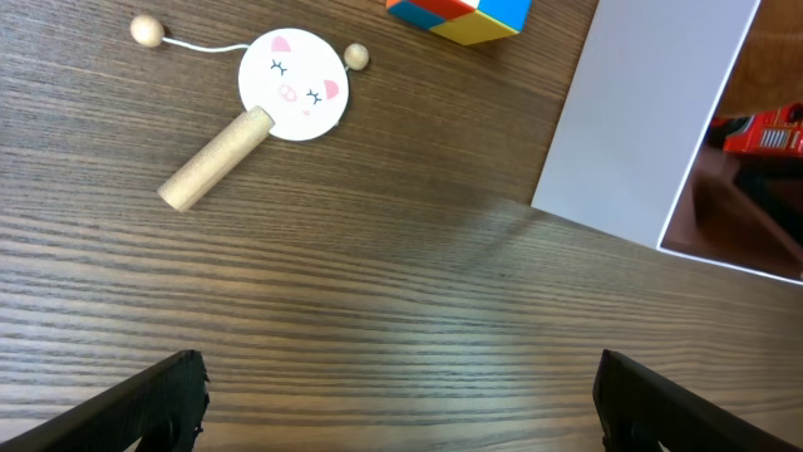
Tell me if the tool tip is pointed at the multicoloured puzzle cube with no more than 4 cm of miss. No
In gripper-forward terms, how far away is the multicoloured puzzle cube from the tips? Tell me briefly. Approx. 13.5 cm.
